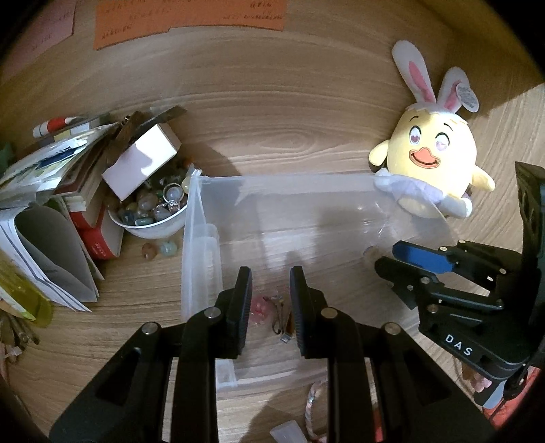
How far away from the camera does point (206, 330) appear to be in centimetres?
6.5

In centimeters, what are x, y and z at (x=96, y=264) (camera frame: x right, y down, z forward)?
(-20.4, 5.1, 17.7)

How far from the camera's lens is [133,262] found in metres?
0.188

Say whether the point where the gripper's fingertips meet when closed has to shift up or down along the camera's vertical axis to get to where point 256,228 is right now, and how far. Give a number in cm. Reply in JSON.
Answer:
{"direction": "up", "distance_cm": 2.6}

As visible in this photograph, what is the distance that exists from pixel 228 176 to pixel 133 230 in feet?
0.492

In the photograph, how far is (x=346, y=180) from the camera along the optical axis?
0.211m

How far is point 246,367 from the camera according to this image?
0.448 feet

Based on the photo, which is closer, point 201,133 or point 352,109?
point 201,133

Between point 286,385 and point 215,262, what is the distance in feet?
0.424

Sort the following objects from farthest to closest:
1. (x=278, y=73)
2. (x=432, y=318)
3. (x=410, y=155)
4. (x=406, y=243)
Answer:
(x=410, y=155)
(x=278, y=73)
(x=406, y=243)
(x=432, y=318)

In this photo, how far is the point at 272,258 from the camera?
213mm

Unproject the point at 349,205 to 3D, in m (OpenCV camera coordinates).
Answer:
(0.093, -0.017, 0.240)

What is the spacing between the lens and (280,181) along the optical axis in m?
0.191

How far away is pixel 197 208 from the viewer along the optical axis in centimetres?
15.8

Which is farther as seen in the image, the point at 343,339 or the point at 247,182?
the point at 247,182

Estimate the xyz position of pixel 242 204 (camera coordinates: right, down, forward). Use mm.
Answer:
(-28, -15, 199)

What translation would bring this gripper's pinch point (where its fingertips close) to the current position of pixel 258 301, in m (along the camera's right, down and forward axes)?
(-0.012, 0.038, 0.048)

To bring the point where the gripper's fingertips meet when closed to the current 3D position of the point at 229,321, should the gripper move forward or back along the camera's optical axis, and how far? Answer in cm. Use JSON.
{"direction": "back", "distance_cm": 5.9}

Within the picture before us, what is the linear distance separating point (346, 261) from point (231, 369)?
0.161 metres

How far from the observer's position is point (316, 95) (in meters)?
0.231

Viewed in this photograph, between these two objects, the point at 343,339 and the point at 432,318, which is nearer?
the point at 343,339

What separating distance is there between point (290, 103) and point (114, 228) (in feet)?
0.820

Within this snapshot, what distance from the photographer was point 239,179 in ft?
0.581

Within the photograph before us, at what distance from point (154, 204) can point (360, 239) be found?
9.14 inches

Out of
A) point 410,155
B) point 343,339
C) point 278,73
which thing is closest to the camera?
point 343,339

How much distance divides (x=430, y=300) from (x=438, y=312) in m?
0.014

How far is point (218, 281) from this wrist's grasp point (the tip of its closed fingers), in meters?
0.076
